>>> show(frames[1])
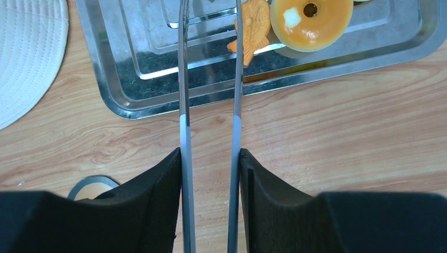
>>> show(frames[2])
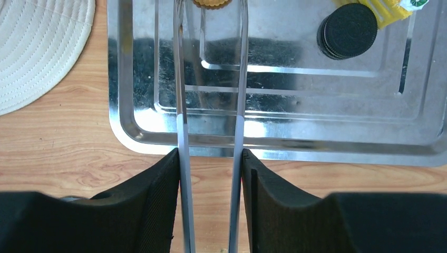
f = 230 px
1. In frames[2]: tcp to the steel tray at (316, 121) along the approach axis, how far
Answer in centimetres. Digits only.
6.8
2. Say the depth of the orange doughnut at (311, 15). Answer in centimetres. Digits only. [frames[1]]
20.0
